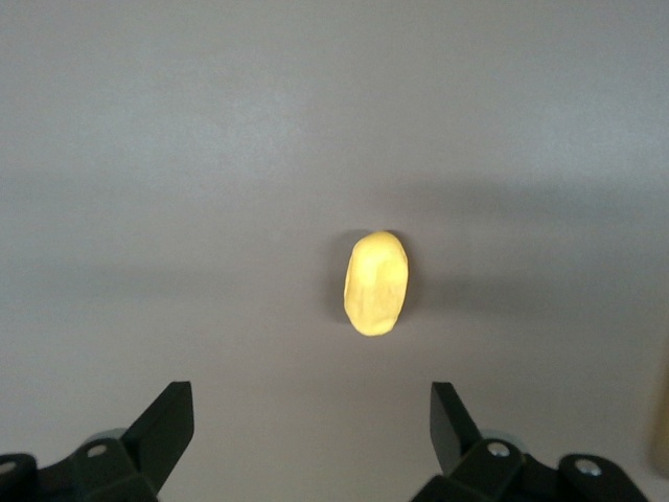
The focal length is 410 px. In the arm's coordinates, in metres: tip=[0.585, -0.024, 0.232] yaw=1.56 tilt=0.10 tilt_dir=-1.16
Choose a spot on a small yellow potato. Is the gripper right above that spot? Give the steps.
Small yellow potato: at (376, 282)
Going straight down, the gripper lands at: (345, 301)
Gap right in the image ~ 0.026 m
Gap up in the image ~ 0.019 m
Image right, in the arm's axes = (cos(yaw), sin(yaw)) = (cos(1.56), sin(1.56)) = (0.011, 1.000)
Image up, in the arm's axes = (-sin(yaw), cos(yaw)) = (-1.000, 0.011)
Move = gap right * image right + gap up * image up = 0.026 * (0.011, 1.000) + 0.019 * (-1.000, 0.011) = (-0.019, 0.026) m
New position = tip + move = (0.585, -0.024) + (-0.019, 0.026) = (0.566, 0.002) m
Distance to move = sqrt((-0.019)**2 + 0.026**2) = 0.032 m
Lined up (within 0.02 m)? 0.032 >= 0.02, so no
